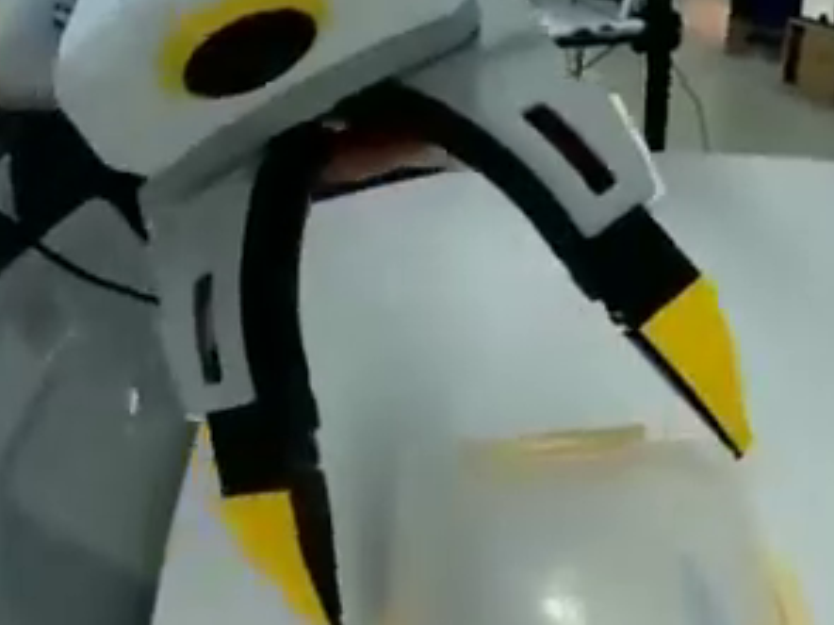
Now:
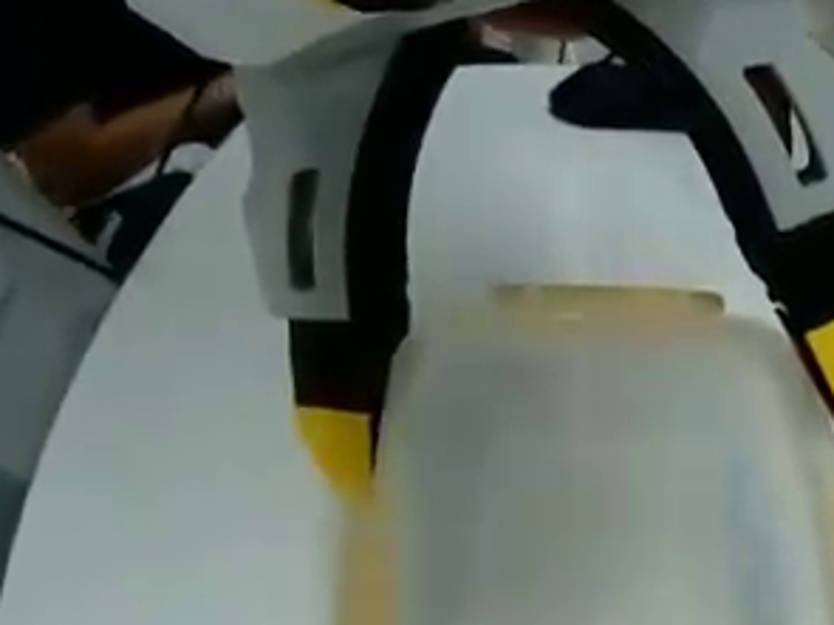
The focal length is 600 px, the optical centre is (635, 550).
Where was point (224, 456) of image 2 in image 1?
[370, 403]
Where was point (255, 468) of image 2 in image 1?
[397, 403]
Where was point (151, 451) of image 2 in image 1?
hidden
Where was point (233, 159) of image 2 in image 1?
hidden
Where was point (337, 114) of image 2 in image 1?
moved
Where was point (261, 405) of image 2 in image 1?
[389, 373]
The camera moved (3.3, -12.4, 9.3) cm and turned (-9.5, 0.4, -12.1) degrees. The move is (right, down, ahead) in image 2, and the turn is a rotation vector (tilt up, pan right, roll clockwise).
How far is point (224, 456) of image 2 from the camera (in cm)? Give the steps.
In image 1: (370, 403)
Lens distortion: too large to triangulate
Depth by eye ≈ 18.8 cm
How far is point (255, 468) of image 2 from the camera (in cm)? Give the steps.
In image 1: (397, 403)
Lens distortion: too large to triangulate
Depth by eye ≈ 18.9 cm
